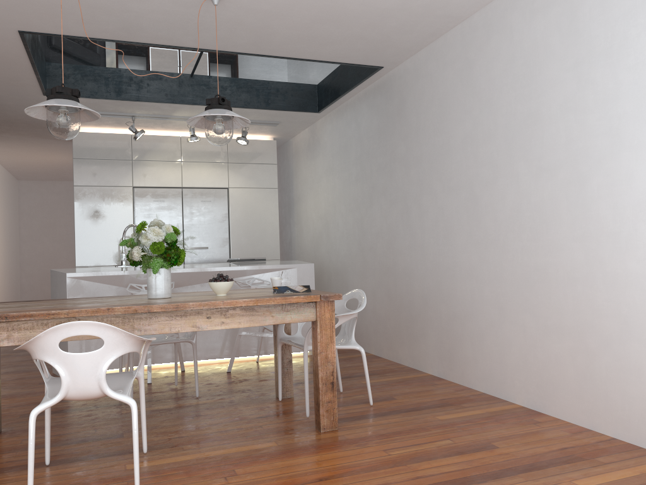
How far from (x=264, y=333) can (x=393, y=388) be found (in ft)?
4.20

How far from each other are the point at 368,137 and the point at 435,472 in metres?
3.46

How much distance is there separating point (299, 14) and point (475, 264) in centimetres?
201

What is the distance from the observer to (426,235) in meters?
4.33

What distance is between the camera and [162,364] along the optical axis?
4.92 meters

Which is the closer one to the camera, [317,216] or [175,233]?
[175,233]

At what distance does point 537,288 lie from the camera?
10.5 ft

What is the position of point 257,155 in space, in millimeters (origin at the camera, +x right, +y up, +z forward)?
(-835, 1099, 7090)

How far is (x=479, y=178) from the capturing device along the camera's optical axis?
3696 mm

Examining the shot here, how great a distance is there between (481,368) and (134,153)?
4.72 metres

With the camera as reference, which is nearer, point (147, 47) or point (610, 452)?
point (610, 452)

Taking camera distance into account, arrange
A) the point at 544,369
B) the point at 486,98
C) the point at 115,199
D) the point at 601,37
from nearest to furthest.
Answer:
the point at 601,37, the point at 544,369, the point at 486,98, the point at 115,199

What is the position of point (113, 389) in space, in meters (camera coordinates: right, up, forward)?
(-0.93, -0.65, 2.48)

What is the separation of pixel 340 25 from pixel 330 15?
18 centimetres

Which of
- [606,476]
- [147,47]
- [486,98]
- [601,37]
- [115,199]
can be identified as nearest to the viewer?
[606,476]

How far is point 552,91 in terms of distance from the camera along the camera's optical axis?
307 centimetres

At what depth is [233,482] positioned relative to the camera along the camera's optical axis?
92.8 inches

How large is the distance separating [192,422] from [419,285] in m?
2.07

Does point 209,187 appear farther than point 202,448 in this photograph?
Yes

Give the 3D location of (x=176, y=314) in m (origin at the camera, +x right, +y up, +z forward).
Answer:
(-0.72, -0.35, 2.75)

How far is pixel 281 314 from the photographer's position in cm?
294

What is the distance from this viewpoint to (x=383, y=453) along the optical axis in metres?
2.63

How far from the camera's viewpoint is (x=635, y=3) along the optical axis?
102 inches
